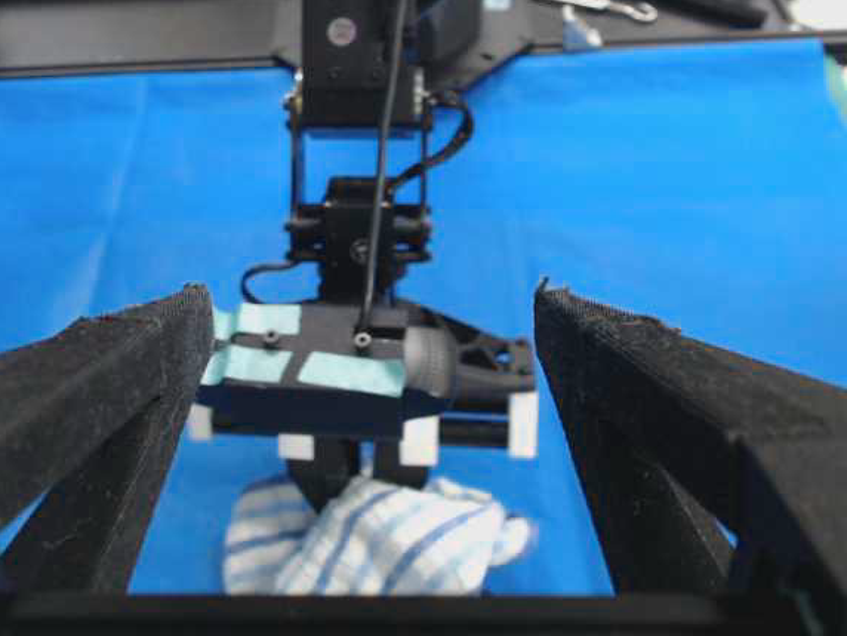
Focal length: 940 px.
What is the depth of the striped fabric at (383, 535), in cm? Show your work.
Actual span ≈ 14.4 cm
Edges: (227, 535), (535, 535)
Span in pixels = 535 − 227 = 308 px
Depth = focal length × actual span / span in pixels = 940 × 14.4 / 308 = 43.9 cm
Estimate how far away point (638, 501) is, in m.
0.13
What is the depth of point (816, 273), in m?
0.57
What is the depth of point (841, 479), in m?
0.09
